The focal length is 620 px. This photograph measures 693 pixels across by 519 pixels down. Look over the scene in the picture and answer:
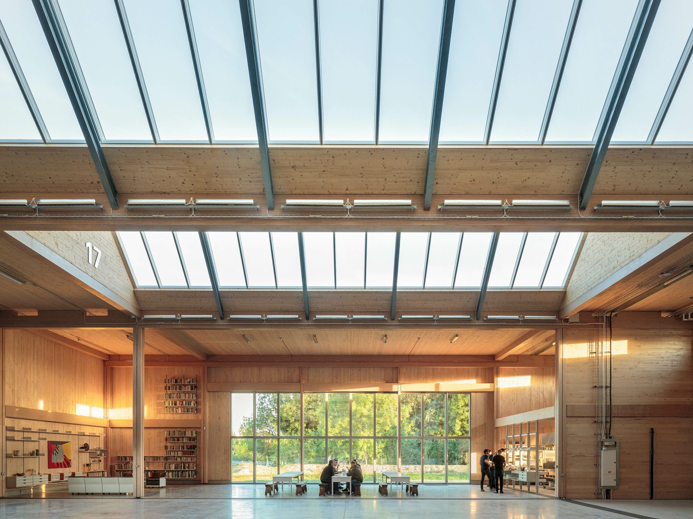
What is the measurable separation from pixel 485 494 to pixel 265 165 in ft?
46.1

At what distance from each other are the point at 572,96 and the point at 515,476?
16200 millimetres

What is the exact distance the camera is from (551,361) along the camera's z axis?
2440 centimetres

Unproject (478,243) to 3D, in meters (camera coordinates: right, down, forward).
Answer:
(3.52, -0.42, 16.65)

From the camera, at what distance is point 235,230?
1307 cm

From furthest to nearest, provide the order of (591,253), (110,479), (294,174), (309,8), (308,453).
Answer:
(308,453)
(110,479)
(591,253)
(294,174)
(309,8)

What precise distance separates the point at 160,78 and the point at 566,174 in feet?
26.0

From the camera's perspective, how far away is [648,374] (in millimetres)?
18463

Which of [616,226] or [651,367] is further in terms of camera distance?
[651,367]

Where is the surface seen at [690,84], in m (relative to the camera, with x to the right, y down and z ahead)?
(6.00, -3.06, 10.85)

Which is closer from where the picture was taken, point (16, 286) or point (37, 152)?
point (37, 152)

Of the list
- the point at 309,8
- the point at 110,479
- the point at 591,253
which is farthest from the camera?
the point at 110,479

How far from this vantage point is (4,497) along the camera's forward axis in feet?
63.3

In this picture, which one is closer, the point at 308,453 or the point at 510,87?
the point at 510,87

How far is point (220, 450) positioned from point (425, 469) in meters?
8.71

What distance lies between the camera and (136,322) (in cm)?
1963

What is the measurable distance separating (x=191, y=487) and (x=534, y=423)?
1315 centimetres

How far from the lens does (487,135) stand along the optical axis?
11.8m

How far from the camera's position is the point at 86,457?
2498 centimetres

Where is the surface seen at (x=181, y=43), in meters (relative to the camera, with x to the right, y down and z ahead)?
(-2.87, -3.76, 10.81)

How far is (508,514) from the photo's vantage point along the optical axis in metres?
14.5

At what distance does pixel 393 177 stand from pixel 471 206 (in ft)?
5.47

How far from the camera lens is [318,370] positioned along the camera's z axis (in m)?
26.8
